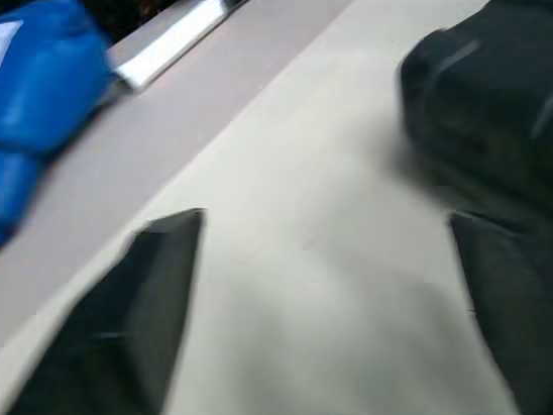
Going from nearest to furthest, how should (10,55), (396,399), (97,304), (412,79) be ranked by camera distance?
(97,304)
(396,399)
(412,79)
(10,55)

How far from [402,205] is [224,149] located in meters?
0.12

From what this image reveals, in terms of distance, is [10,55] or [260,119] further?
[10,55]

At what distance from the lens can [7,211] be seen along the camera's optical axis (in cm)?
28.8

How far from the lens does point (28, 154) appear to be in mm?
329

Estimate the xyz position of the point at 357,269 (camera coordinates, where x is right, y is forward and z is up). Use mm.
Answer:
(29, 143, -22)

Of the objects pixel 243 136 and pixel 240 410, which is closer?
pixel 240 410

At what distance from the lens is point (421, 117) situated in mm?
151

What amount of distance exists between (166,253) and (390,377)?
0.07 meters

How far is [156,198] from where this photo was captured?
23.1 cm

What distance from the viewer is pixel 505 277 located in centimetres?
7.5

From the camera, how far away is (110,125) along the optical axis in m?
0.34

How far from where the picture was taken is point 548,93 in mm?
113

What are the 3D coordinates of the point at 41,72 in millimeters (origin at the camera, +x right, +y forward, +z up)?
(-198, 342, 114)

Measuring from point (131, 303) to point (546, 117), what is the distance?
119 mm

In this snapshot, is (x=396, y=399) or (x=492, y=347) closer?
(x=492, y=347)

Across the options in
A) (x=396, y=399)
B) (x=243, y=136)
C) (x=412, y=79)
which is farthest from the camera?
(x=243, y=136)

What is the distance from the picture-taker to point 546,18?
0.462ft

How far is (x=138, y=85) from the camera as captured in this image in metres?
0.39

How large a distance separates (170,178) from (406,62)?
150 mm

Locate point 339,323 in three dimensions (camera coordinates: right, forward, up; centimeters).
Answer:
(2.1, 13.1, -3.8)

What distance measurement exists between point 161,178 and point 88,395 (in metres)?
0.19

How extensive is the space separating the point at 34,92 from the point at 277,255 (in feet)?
0.95
